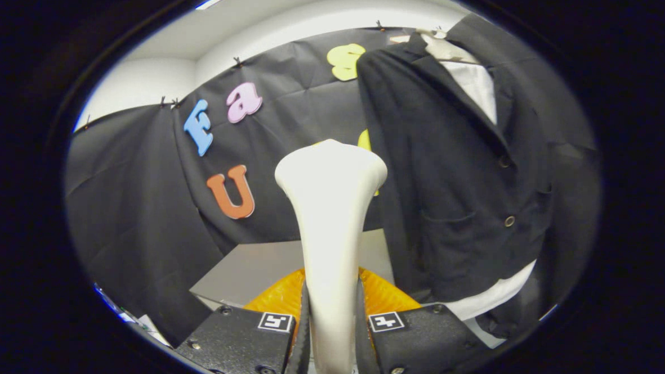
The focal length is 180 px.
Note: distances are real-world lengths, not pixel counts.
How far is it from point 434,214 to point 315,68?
80.4 centimetres

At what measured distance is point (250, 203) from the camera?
82.6 centimetres

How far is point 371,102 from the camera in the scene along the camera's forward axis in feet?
0.971

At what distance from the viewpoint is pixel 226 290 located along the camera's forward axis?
30.6cm

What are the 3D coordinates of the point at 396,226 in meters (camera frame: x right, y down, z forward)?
(0.123, 0.087, 0.327)

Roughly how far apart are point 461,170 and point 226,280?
1.906ft

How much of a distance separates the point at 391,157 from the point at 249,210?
771 mm

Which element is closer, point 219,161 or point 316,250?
point 316,250

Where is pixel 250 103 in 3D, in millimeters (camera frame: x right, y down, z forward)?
(-380, -451, 697)

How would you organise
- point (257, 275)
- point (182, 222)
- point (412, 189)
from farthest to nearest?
point (182, 222) → point (257, 275) → point (412, 189)

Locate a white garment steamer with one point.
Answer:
[330,214]

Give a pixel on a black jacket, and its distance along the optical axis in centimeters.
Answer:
[454, 175], 23.5 centimeters

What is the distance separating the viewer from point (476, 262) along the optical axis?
0.236m

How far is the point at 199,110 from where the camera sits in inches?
27.62

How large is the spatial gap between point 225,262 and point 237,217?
17.42 inches

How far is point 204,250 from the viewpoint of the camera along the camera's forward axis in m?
0.781

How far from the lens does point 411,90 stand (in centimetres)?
22.9

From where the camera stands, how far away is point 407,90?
9.11 inches

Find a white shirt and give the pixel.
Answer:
[480, 85]

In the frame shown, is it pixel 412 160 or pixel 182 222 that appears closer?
pixel 412 160
